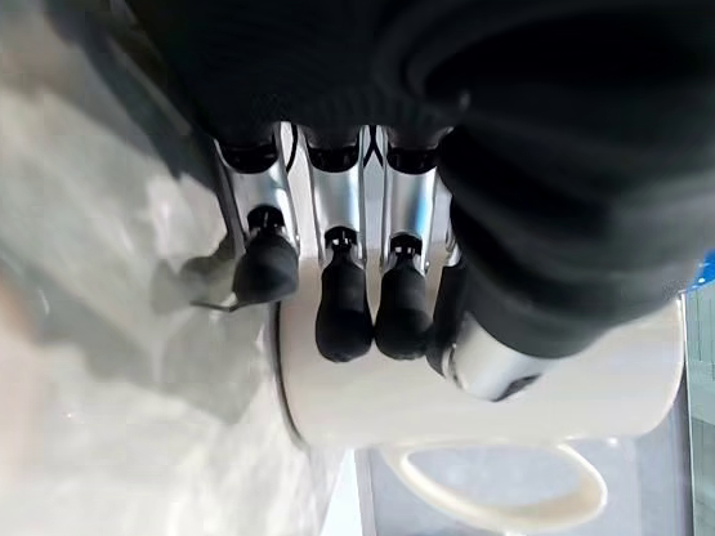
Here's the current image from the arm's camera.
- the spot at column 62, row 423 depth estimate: 6cm.
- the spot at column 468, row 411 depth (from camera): 16cm.
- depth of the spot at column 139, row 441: 7cm.
